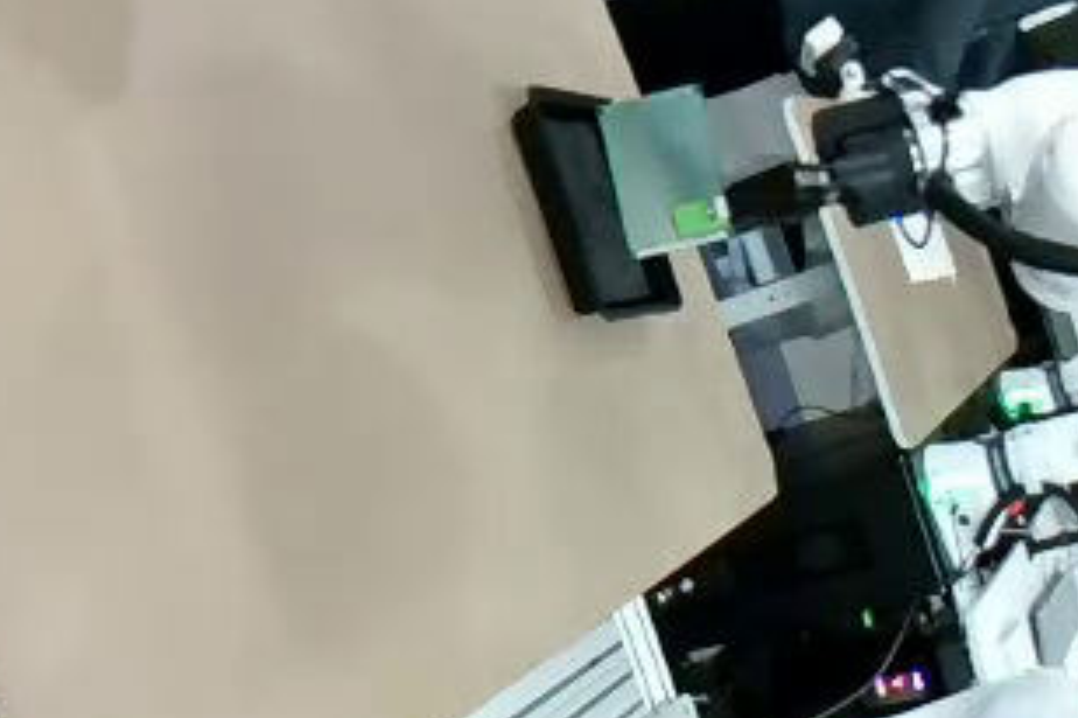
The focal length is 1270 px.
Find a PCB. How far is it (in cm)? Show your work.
Pixel: (663, 166)
Endpoints: (614, 183), (717, 162)
Apparent size = sqrt((717 - 614)^2 + (183 - 162)^2) = 105 px
Real size: about 8.1 cm
Distance = focal length * real size / apparent size = 1270 * 8.1 / 105 = 98.0 cm
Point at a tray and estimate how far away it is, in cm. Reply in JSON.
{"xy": [572, 222], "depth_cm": 94.0}
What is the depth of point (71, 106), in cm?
59.3
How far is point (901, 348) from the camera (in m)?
2.051
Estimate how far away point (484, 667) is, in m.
0.747
